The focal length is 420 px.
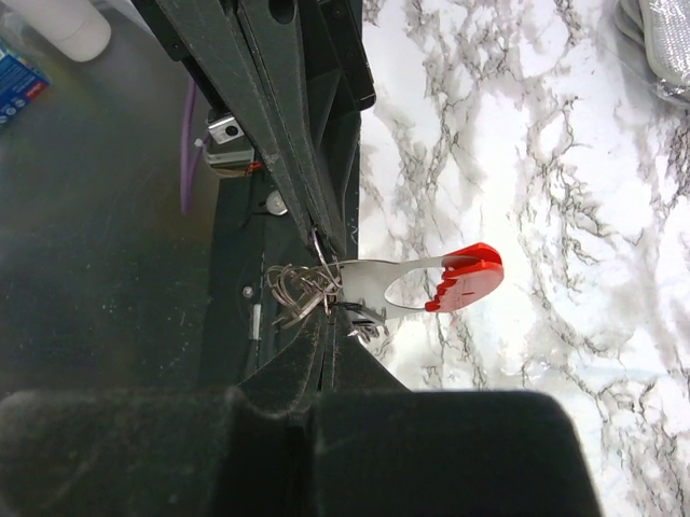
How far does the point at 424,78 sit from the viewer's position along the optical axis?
1.525 ft

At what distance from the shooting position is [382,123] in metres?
0.461

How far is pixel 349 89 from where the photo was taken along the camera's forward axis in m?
0.182

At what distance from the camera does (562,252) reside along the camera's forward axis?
38.1 centimetres

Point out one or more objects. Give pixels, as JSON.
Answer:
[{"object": "keyring", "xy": [290, 289]}]

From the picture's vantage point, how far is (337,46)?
17.0 centimetres

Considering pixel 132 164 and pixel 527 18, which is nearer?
pixel 527 18

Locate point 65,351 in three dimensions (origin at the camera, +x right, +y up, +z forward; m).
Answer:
(-0.319, -0.103, 0.473)

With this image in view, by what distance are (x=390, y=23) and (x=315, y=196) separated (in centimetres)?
44.3

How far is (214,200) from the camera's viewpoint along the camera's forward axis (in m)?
0.481

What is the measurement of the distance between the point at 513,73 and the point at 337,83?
13.61 inches

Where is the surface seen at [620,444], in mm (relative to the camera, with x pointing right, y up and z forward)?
(216, -145, 331)

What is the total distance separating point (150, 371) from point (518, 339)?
14.43 inches

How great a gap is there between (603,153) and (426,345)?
0.247 meters

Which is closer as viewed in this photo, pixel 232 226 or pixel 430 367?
pixel 430 367

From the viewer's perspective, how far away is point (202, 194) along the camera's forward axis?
0.488m

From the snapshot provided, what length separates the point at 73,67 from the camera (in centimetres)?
60.1

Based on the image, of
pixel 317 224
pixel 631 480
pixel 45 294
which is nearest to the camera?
pixel 317 224
